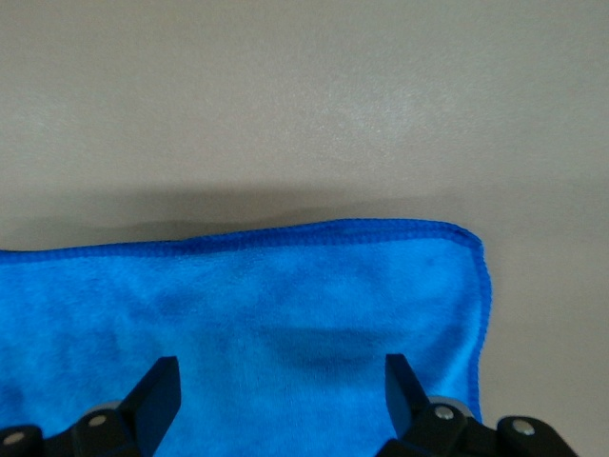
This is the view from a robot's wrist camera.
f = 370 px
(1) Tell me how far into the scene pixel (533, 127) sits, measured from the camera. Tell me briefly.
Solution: I'd estimate 17.1 centimeters.
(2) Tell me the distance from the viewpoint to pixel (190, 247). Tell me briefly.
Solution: I'd say 17.9 centimeters.
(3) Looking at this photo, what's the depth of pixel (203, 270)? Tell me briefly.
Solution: Approximately 18.0 centimeters.
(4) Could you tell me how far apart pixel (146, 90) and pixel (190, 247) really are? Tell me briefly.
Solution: That's roughly 7.6 centimeters.
